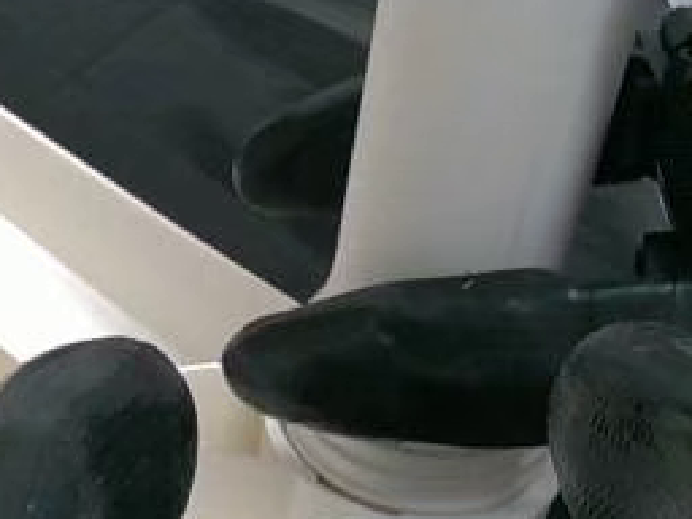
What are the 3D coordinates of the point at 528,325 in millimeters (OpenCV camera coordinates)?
(23, 9, 143)

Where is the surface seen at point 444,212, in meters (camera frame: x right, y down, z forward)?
(0.013, -0.006, 0.152)

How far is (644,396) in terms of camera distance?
0.086m

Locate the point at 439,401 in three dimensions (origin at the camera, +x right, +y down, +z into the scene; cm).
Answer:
(1.2, 1.9, 14.5)

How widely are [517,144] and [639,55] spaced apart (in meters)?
0.029

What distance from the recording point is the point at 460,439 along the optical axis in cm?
14.9

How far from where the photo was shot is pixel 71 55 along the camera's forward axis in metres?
0.400

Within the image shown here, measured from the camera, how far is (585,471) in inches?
3.72

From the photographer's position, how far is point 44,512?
0.068m

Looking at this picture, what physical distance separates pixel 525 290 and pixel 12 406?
0.081 m

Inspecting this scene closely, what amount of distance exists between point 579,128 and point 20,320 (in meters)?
0.124

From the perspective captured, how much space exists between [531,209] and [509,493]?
47mm

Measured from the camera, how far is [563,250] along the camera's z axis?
16.2 centimetres

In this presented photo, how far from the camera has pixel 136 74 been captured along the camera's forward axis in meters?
0.390

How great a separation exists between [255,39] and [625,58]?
0.939 ft

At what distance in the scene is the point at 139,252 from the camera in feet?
0.732

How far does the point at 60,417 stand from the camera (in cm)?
7.9
